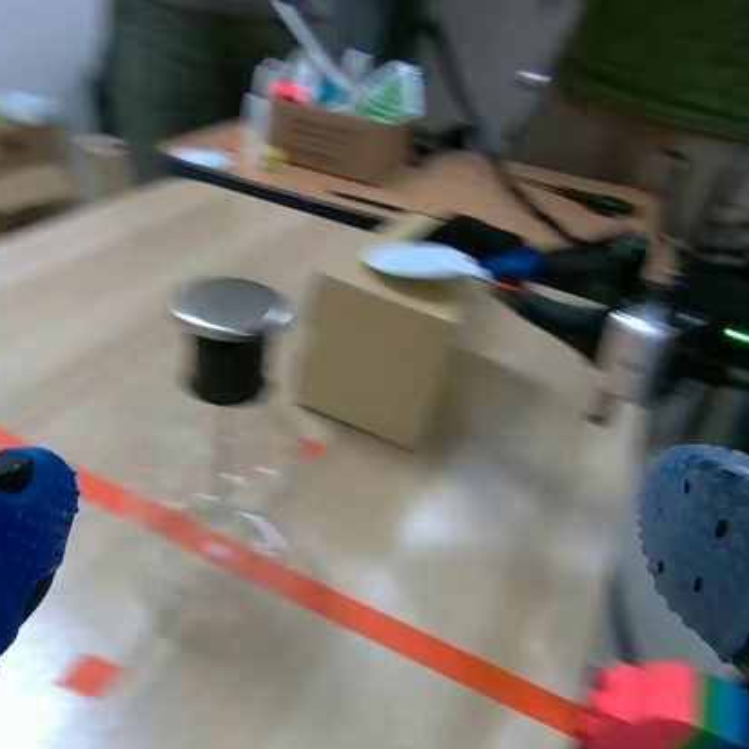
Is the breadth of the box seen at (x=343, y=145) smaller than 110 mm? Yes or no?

Yes.

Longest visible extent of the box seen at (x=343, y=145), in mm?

200 mm.

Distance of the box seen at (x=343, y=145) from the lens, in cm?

95.0 cm.

